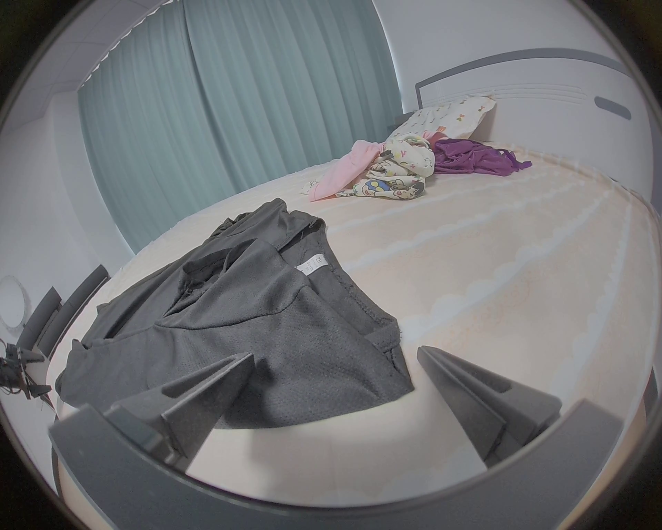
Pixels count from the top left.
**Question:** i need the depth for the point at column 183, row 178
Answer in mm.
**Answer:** about 1270mm

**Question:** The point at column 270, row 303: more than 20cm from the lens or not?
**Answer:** nope

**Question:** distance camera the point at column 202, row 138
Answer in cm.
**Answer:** about 112.0cm

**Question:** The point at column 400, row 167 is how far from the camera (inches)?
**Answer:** about 10.3in

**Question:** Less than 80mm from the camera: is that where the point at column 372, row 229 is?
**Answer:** nope

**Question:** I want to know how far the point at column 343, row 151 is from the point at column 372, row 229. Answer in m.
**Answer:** about 1.522m

